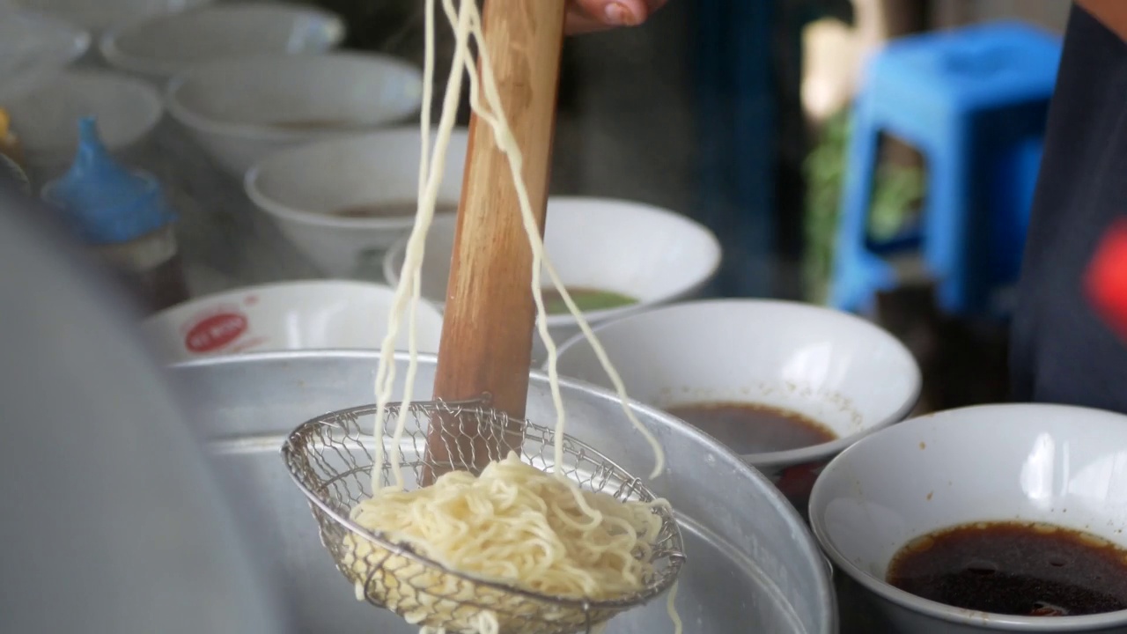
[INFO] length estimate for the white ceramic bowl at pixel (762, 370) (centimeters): 19
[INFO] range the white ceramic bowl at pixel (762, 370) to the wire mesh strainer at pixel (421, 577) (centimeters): 31
